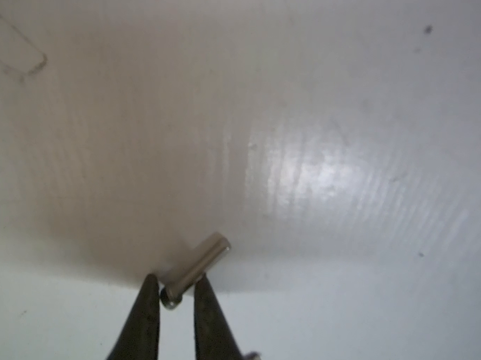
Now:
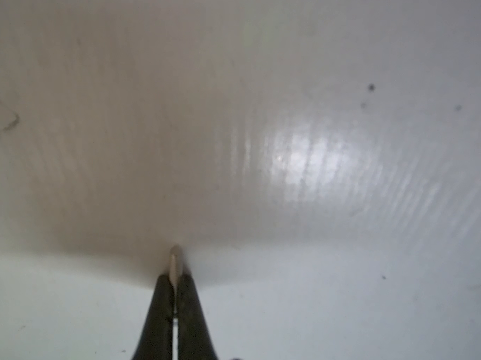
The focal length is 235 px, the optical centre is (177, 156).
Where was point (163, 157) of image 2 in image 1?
[199, 110]
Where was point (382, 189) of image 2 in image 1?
[432, 151]
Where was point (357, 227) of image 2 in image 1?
[400, 197]
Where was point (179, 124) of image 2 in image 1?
[221, 71]
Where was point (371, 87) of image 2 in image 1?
[433, 30]
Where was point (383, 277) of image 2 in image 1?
[423, 258]
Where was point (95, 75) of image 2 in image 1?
[135, 10]
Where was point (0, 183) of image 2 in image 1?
[17, 138]
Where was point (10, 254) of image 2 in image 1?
[18, 224]
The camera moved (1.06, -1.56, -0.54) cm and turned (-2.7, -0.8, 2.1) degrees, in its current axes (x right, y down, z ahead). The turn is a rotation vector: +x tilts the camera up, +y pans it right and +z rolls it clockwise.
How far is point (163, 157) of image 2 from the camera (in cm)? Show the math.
Match in image 1: (199, 110)
Lens distortion: small
With the camera's turn undone = (199, 110) rotated by (2.7, 0.8, -2.1) degrees = (201, 97)
Parallax in y = 97 - 157 = -60 px
Pixels from centre = 97 - 156 = -59 px
Depth = (focal length × move down - pixels from centre × move ahead) / parallax = (235 × (-1.56) - (-59) × (-0.54)) / (-60) = (-366.6 - 31.86) / (-60) = -398.46 / (-60) = 6.6 cm
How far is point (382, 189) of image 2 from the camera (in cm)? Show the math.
Match in image 1: (432, 151)
Lens distortion: small
With the camera's turn undone = (432, 151) rotated by (2.7, 0.8, -2.1) degrees = (439, 130)
Parallax in y = 130 - 189 = -59 px
Pixels from centre = 130 - 156 = -26 px
Depth = (focal length × move down - pixels from centre × move ahead) / parallax = (235 × (-1.56) - (-26) × (-0.54)) / (-59) = (-366.6 - 14.04) / (-59) = -380.64 / (-59) = 6.5 cm
